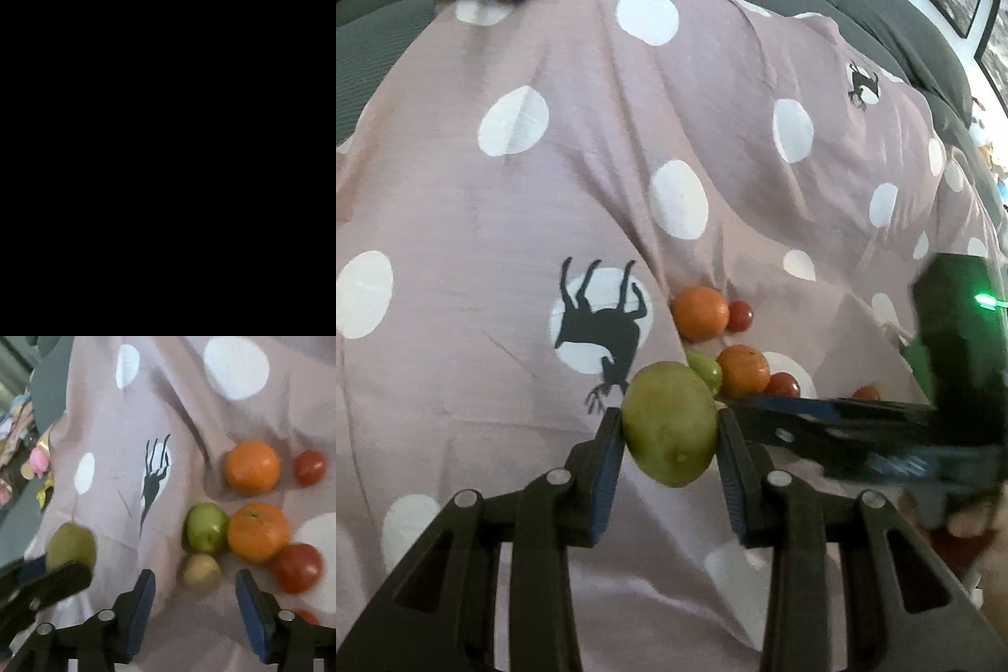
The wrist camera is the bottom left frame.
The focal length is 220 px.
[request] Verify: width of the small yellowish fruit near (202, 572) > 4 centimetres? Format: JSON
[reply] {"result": false}
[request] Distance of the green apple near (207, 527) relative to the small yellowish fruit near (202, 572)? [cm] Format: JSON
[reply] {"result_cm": 3.1}
